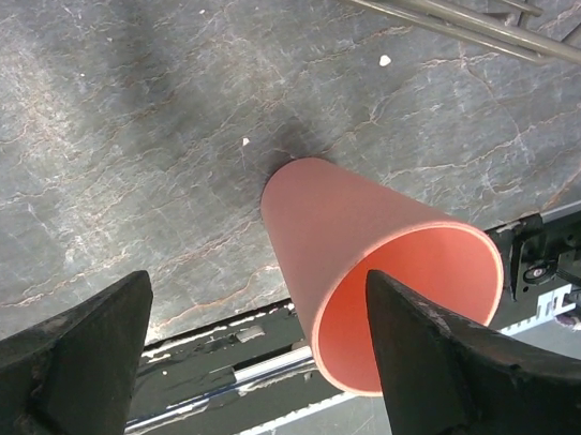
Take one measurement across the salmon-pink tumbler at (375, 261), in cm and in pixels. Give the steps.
Actual size: about 7.7 cm
Opposite edges: (291, 295), (469, 225)
Apparent size = sqrt((469 - 291)^2 + (295 - 225)^2) = 191 px
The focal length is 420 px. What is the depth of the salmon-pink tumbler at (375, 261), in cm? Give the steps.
Depth = focal length * actual size / apparent size = 420 * 7.7 / 191 = 16.9 cm
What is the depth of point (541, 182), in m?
0.331
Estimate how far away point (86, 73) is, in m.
0.214
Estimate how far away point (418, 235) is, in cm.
21.4
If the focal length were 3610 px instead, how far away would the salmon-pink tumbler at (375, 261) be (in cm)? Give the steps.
Depth = focal length * actual size / apparent size = 3610 * 7.7 / 191 = 145.5 cm
